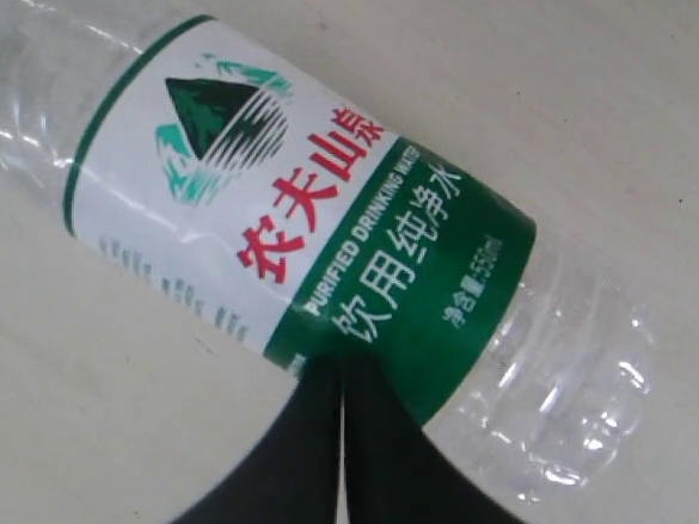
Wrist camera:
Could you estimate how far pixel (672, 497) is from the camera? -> The depth is 6.7 inches.
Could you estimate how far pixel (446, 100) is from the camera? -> The depth is 6.9 inches.
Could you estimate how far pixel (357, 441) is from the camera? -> The depth is 3.6 inches.
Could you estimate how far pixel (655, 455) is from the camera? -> The depth is 6.7 inches.
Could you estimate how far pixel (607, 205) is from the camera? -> The depth is 6.7 inches.
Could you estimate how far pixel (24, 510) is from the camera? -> The depth is 7.6 inches.
